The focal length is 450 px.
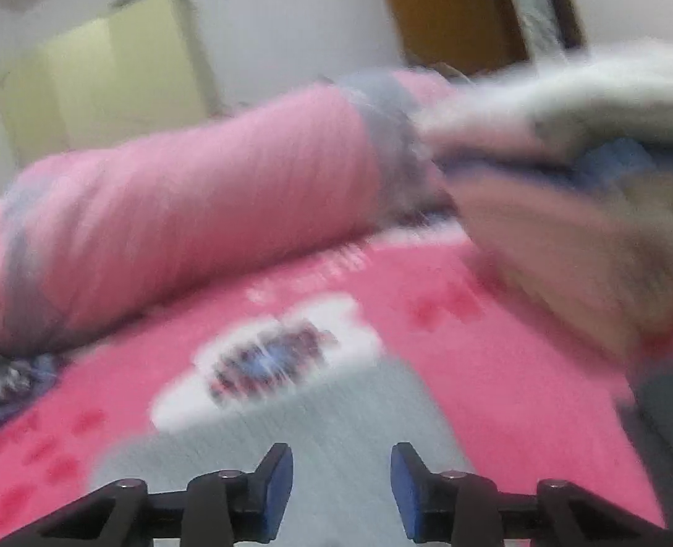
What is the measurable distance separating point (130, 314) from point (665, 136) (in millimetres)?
754

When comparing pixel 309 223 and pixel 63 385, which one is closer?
pixel 63 385

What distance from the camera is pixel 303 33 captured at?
90.40 inches

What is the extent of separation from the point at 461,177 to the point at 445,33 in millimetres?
2112

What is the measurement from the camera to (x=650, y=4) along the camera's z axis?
1083mm

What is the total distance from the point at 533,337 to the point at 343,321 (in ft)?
0.676

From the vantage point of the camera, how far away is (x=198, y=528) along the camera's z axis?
6.8 centimetres

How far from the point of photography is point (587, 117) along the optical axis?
0.233 meters

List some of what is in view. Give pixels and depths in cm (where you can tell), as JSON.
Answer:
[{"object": "wardrobe", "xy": [101, 75], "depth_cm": 192.3}, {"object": "grey garment", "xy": [348, 415]}]

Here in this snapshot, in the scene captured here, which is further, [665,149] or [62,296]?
[62,296]

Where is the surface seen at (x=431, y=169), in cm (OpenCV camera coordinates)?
(16.0, -18.1, 76.6)

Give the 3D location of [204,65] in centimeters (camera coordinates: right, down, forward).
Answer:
(-69.3, -113.3, 223.1)

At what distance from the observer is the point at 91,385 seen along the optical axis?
0.536 m

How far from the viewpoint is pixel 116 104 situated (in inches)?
78.30

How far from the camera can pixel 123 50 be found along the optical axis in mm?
1910

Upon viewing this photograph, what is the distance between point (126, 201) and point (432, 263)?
44.2 cm

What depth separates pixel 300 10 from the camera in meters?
2.256

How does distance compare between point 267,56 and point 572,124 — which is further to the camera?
point 267,56
